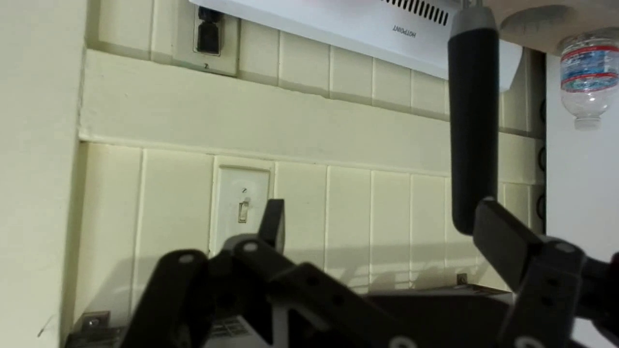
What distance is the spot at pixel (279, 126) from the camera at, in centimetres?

Approximately 48.5 cm.

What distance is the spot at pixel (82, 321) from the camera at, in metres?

Depth: 0.379 m.

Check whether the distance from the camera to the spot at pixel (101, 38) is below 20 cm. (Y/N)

N

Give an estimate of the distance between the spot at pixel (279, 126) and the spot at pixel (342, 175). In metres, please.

Best guess: 0.125 m.

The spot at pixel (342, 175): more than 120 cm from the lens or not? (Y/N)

N

